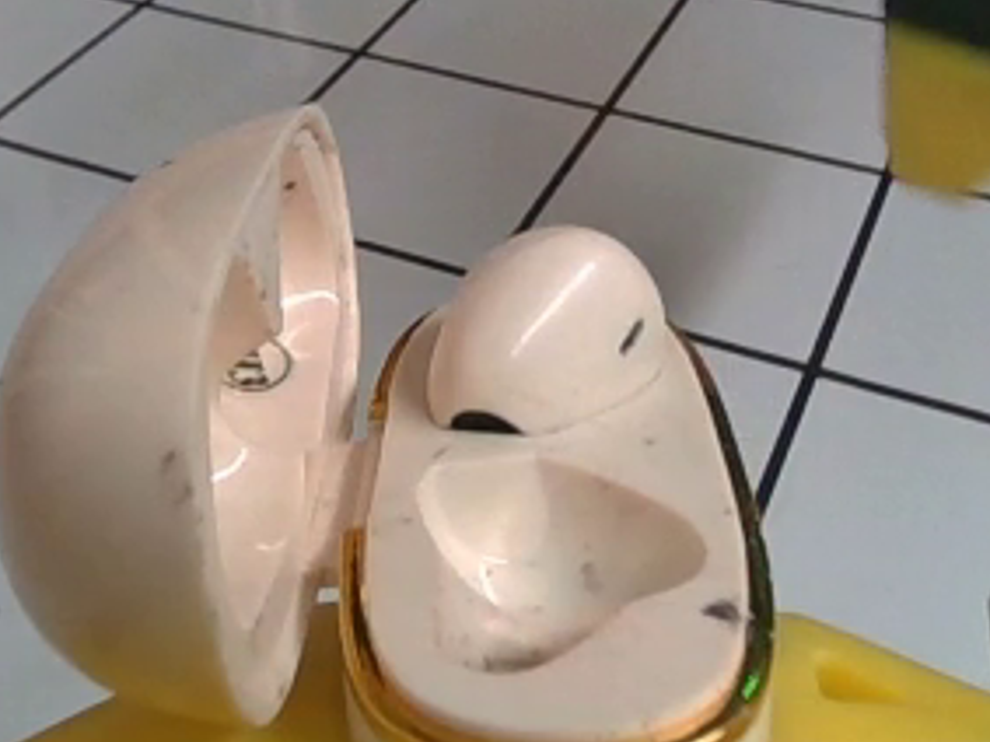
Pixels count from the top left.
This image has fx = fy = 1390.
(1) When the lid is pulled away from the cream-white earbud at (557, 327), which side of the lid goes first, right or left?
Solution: left
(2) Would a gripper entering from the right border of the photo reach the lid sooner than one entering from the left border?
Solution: no
